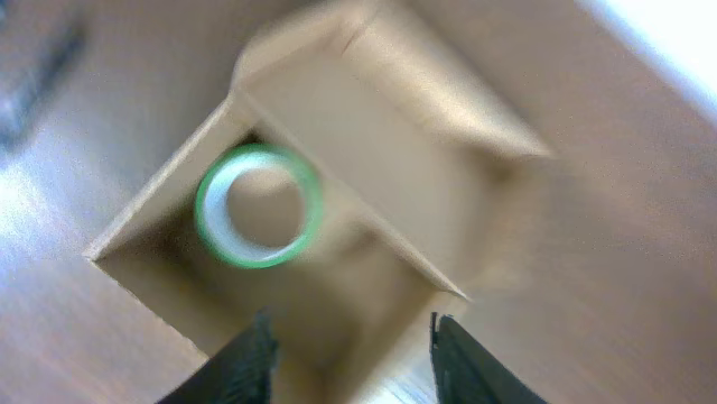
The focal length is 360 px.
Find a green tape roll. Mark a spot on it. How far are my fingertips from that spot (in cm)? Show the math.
Where the fingertips would meet: pixel (354, 334), depth ≈ 9.5 cm
Green tape roll: pixel (242, 253), depth ≈ 29.6 cm
Ahead = object depth − fingertip depth = 29.6 − 9.5 = 20.1 cm
Right of the fingertips ≈ -9.2 cm
Down from the fingertips ≈ 0.8 cm
Distance = √(ahead² + right² + down²) = √(20.1² + (-9.2)² + 0.8²) = 22.1 cm
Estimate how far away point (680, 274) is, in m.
0.356
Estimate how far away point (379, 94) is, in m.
0.326
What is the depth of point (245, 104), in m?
0.234
